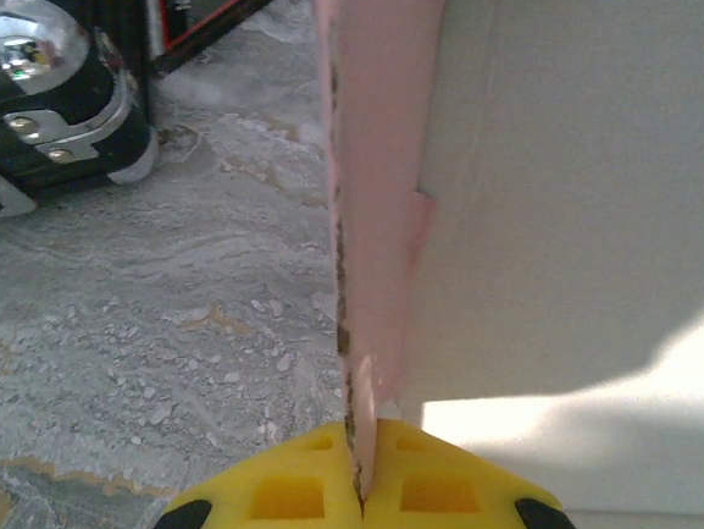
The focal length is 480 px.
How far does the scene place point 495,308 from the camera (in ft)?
0.450

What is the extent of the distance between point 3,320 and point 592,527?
181 millimetres

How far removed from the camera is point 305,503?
72 millimetres

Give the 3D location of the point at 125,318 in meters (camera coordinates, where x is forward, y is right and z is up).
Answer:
(0.148, -0.070, -0.017)

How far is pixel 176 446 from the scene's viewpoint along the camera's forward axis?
13.3 cm

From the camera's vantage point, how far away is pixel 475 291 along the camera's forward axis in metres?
0.139

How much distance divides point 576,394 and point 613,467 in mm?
20

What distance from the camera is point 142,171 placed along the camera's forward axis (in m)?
0.154

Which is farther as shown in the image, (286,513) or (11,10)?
(11,10)

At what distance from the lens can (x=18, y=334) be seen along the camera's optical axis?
0.487 feet

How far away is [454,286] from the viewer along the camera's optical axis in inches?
5.54

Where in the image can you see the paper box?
(378, 210)

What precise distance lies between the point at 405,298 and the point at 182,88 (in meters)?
0.117

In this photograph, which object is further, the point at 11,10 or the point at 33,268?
the point at 33,268

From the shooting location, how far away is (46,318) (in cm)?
15.0

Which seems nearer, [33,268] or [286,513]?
[286,513]

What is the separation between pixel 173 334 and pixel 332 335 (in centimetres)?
4.8

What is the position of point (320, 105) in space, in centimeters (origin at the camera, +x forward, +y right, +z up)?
(17.2, -1.1, 5.7)
